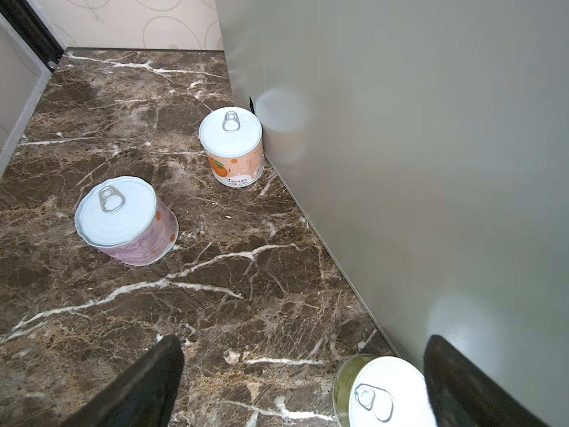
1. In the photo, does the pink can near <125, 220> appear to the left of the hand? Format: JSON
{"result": true}
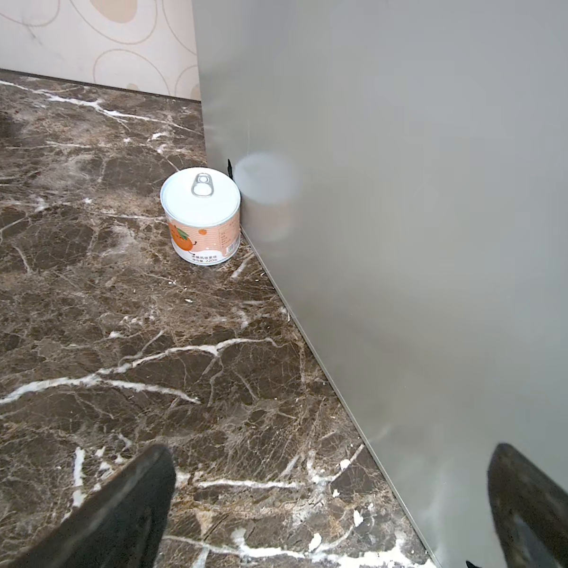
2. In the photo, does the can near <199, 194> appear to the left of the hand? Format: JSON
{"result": true}
